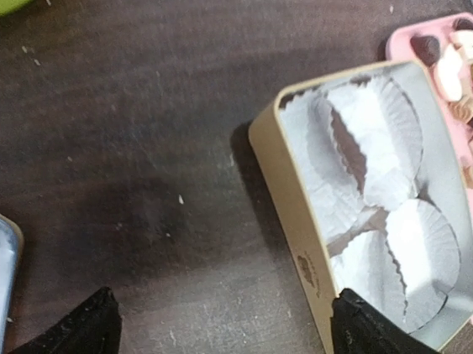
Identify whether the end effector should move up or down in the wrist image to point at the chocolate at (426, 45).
Up.

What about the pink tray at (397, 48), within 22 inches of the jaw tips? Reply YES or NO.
YES.

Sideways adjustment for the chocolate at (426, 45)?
6.8 inches right.

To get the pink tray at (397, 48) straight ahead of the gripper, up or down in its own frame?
Up.

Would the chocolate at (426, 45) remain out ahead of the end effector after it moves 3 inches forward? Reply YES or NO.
YES.

